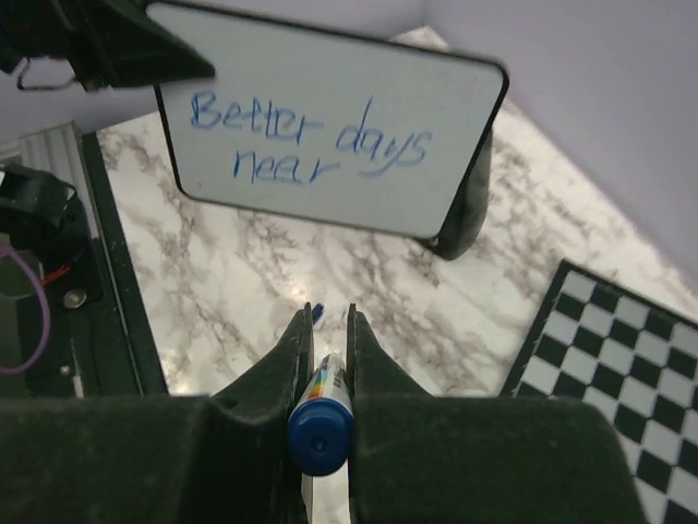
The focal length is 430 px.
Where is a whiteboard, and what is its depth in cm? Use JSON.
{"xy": [316, 124], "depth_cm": 38.9}
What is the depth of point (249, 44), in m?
0.338
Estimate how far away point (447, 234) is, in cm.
58.4
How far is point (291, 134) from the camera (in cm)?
40.0
